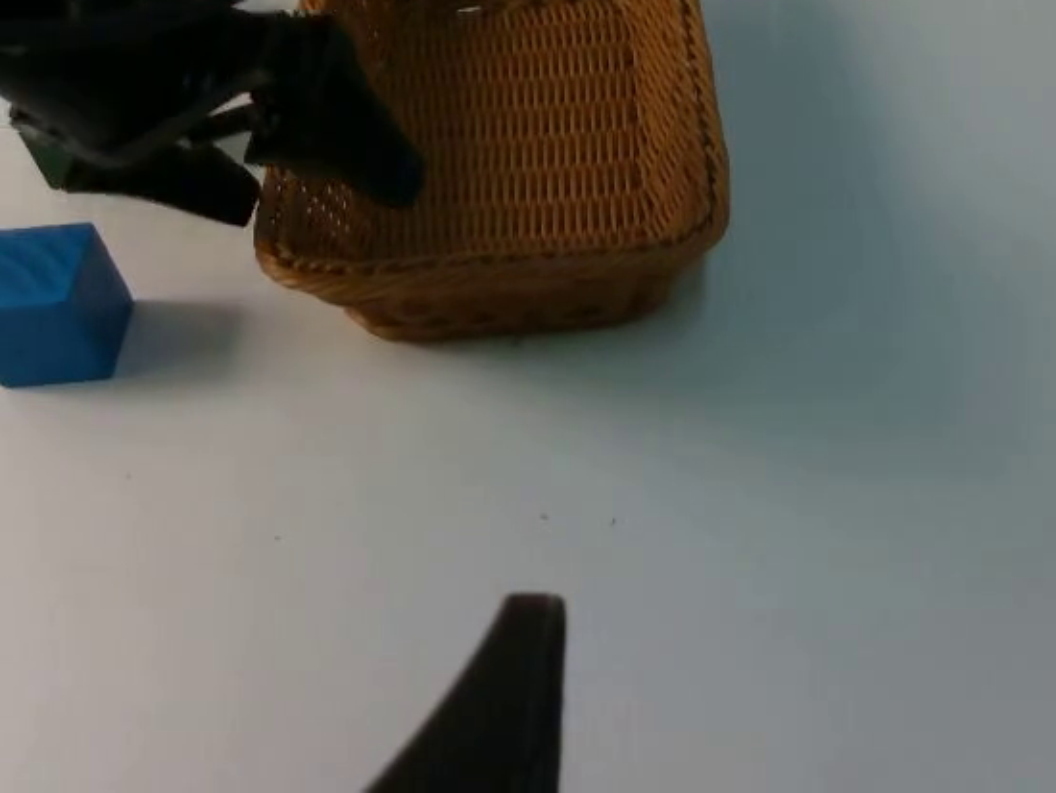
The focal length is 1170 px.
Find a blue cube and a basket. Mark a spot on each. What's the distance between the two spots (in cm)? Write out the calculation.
Blue cube: pixel (56, 304), depth ≈ 48.6 cm
Basket: pixel (519, 283), depth ≈ 46.6 cm
Gap across the image ≈ 19.2 cm
Depth gap = 48.6 − 46.6 = 2.0 cm
Total distance = √(gap across the image² + depth gap²) = √(19.2² + 2.0²) = 19.3 cm
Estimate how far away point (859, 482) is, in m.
0.461
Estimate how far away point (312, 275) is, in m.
0.464
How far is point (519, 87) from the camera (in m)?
0.636
